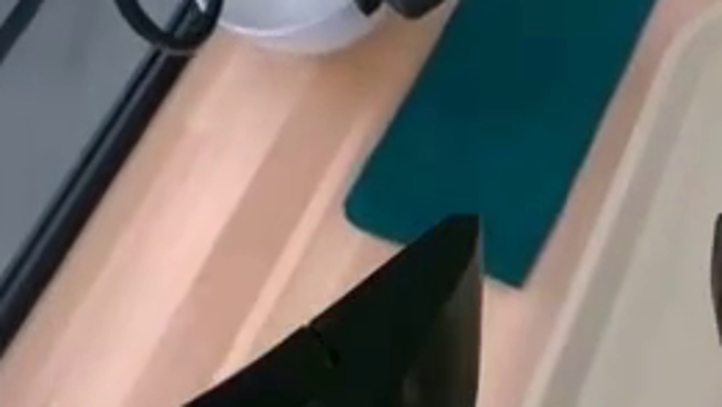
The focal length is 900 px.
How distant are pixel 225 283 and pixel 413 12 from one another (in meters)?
0.227

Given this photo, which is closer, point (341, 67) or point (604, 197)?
point (604, 197)

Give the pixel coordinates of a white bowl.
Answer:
(266, 9)

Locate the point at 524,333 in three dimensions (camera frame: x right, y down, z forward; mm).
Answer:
(89, 69, 485)

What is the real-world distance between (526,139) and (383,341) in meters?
0.465

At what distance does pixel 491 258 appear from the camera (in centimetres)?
50.5

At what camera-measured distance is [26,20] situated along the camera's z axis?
209.5 cm

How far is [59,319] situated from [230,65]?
0.646 feet

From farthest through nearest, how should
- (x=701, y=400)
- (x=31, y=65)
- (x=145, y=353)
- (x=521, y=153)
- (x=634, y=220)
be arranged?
(x=31, y=65) > (x=145, y=353) > (x=521, y=153) > (x=634, y=220) > (x=701, y=400)

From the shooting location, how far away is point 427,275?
0.088 m

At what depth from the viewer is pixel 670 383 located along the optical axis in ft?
1.456

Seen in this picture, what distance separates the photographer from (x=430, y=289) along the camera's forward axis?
0.084 metres

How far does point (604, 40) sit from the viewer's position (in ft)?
1.742

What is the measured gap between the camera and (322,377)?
0.224ft

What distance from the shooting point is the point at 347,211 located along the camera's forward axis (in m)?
0.554

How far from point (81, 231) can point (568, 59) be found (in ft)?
1.111

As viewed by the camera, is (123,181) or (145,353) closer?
(145,353)

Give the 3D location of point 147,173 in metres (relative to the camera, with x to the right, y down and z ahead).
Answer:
(-0.140, -0.022, 0.626)
